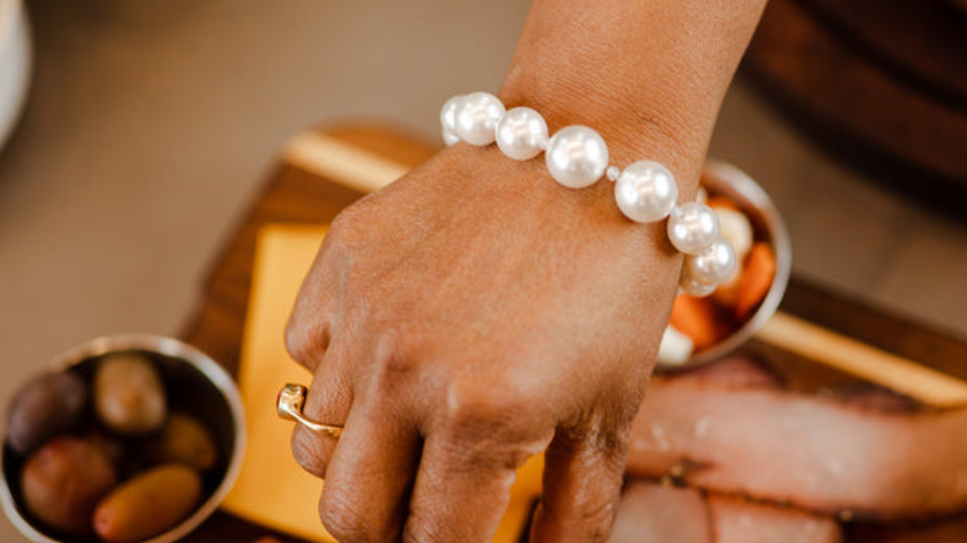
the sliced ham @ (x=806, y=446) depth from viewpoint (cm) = 49.7
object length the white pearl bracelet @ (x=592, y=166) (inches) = 2.7
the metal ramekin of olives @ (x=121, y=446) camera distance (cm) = 49.8
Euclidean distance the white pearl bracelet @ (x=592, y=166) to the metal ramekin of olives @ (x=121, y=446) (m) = 0.177
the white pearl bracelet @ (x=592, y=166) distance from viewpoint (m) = 0.395
